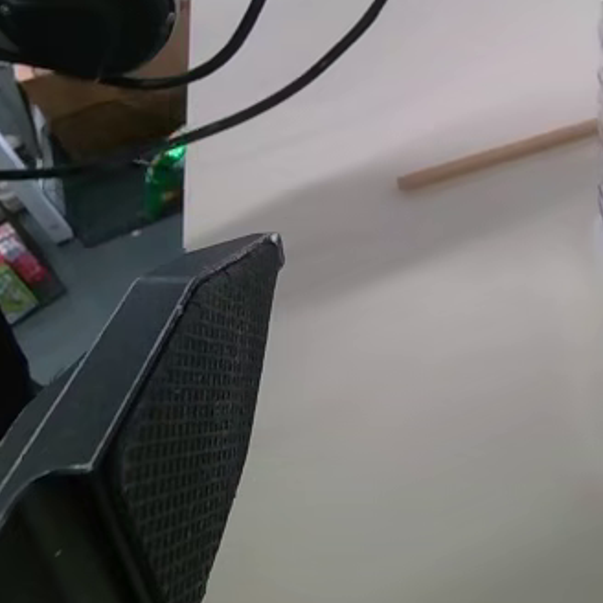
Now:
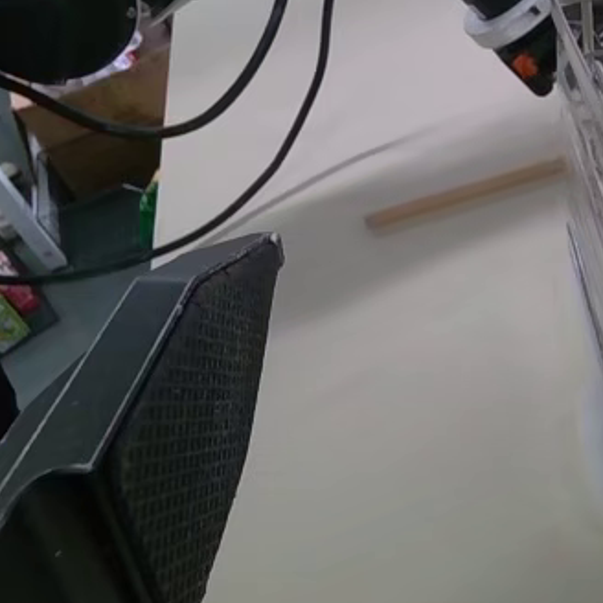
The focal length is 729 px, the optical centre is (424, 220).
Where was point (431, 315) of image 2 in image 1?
[463, 276]
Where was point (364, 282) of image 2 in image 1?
[396, 244]
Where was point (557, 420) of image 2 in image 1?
[592, 374]
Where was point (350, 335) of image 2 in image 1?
[384, 295]
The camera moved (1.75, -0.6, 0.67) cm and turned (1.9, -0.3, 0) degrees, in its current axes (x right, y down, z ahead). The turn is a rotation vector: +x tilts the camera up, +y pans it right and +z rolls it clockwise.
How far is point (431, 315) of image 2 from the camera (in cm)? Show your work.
Same point in image 1: (463, 276)
Lens distortion: small
Without the rotation = (463, 276) rotated by (-1.9, 0.3, 0) degrees = (467, 300)
Disparity in x = 467 − 431 = 36 px
Pixels from centre = 467 − 424 = 43 px
Depth = (focal length × move right − pixels from centre × move ahead) / disparity = (729 × 1.75 − 43 × 0.67) / 36 = (1275.75 − 28.81) / 36 = 1246.94 / 36 = 34.6 cm
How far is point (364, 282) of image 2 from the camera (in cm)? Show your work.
Same point in image 1: (396, 244)
Lens distortion: small
Without the rotation = (396, 244) rotated by (-1.9, 0.3, 0) degrees = (400, 268)
Disparity in x = 400 − 364 = 36 px
Pixels from centre = 400 − 424 = -24 px
Depth = (focal length × move right − pixels from centre × move ahead) / disparity = (729 × 1.75 − (-24) × 0.67) / 36 = (1275.75 − (-16.08)) / 36 = 1291.83 / 36 = 35.9 cm
